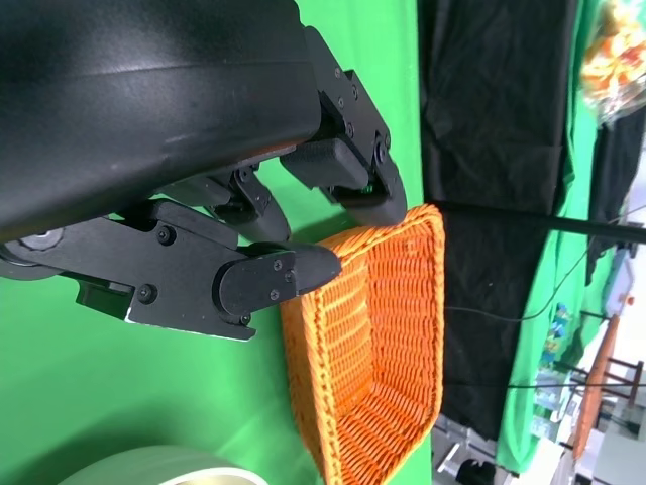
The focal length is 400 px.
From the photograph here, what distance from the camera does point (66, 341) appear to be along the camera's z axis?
251mm

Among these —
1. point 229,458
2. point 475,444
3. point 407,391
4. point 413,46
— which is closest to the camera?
point 229,458

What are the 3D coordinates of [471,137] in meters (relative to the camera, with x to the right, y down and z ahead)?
(0.264, -0.195, 0.735)

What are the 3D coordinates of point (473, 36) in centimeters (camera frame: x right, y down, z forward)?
(24.7, -35.3, 67.3)

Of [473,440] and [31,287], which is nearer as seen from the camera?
[31,287]

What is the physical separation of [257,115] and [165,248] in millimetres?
35

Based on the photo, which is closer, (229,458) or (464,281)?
(229,458)

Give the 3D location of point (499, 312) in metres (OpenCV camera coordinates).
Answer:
(0.353, 0.145, 0.824)

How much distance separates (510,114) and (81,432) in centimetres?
72.6

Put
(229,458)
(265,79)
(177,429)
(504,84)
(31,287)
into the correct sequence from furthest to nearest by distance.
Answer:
(504,84) > (229,458) > (177,429) > (31,287) > (265,79)

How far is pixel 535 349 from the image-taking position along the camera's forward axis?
2.717 ft

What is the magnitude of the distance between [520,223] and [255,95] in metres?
0.730

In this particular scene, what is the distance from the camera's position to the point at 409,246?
0.425 meters

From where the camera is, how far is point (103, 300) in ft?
0.272

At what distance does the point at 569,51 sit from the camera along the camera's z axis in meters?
0.598

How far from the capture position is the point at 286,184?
360mm

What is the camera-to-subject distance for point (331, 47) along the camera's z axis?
35.3cm

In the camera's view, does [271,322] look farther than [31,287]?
Yes

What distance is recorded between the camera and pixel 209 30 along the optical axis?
64 mm

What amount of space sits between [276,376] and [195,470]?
0.173 meters

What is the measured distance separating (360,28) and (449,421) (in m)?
0.971

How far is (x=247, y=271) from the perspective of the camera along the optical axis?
0.101 meters

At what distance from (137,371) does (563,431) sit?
1.006 meters
